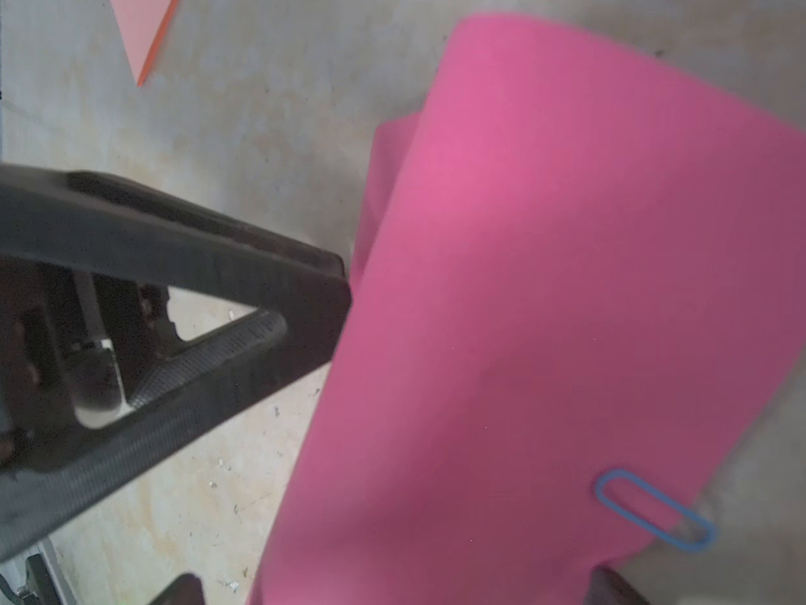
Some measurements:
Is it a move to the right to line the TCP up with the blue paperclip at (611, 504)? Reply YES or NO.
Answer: YES
